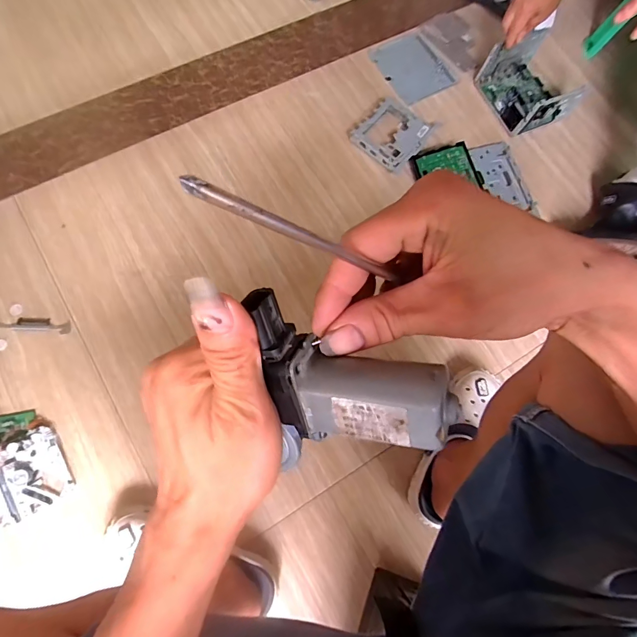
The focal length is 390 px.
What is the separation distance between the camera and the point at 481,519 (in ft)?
1.208

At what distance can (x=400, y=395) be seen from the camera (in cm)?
16.4

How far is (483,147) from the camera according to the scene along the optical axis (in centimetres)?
82.9

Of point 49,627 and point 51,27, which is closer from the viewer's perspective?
point 49,627

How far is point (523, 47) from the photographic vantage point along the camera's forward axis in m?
0.835

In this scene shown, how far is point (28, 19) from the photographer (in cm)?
86.8

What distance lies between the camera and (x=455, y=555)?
15.59 inches

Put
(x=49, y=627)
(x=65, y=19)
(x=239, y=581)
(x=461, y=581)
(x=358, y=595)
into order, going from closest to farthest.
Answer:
(x=49, y=627), (x=461, y=581), (x=239, y=581), (x=358, y=595), (x=65, y=19)

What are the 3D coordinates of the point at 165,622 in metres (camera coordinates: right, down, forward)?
(-0.069, 0.136, 0.176)

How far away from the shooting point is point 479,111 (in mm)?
859

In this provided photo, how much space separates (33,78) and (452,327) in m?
1.076

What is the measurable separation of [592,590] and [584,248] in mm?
280

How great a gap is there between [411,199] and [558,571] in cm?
33.0

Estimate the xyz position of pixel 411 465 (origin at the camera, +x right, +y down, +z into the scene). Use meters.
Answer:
(0.161, 0.255, 0.680)

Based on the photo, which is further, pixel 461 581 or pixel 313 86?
pixel 313 86

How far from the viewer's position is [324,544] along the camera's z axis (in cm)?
64.6

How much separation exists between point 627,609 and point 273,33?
44.01 inches

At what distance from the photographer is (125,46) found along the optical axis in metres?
0.874

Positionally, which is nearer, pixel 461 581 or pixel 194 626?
pixel 194 626

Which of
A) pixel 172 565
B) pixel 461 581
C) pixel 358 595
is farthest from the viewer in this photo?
pixel 358 595

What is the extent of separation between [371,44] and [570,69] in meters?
0.445

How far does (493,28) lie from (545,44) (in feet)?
0.416

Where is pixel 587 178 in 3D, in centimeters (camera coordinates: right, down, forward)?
(55.9, -29.0, 81.6)
